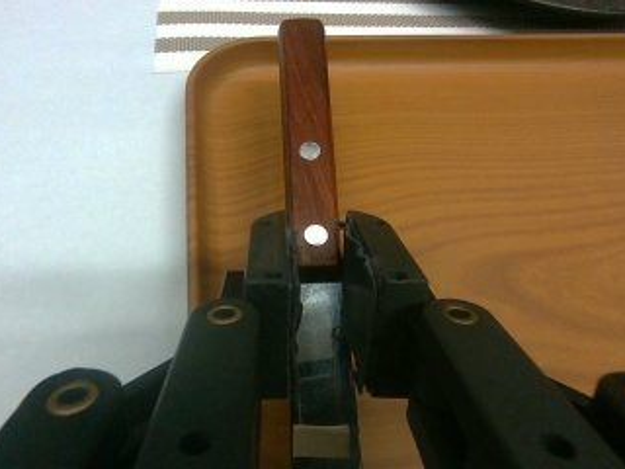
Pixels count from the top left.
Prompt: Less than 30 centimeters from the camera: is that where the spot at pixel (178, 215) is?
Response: Yep.

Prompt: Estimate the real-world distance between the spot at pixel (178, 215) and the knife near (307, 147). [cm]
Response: 6.3

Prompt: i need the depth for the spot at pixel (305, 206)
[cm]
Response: 9.9

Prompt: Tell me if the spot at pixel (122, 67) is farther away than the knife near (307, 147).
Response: Yep.

